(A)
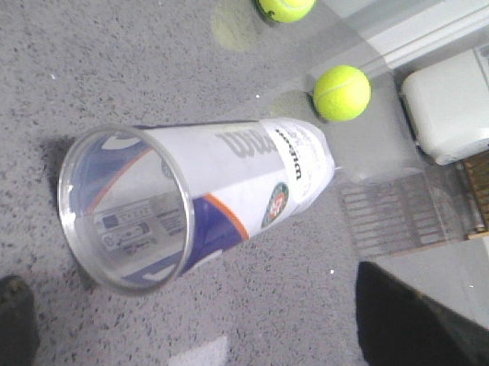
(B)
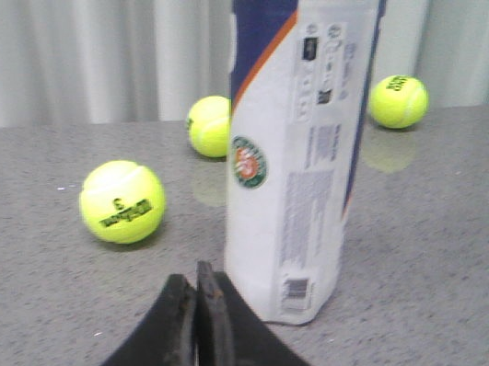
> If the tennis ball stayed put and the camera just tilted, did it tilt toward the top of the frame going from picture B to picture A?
no
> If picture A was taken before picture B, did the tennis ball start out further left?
no
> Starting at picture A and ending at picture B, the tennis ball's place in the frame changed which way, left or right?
left
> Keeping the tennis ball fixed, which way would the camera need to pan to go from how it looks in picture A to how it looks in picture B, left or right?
right
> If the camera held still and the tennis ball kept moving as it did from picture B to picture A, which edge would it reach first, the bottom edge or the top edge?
the top edge
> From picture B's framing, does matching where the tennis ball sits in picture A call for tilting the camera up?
no
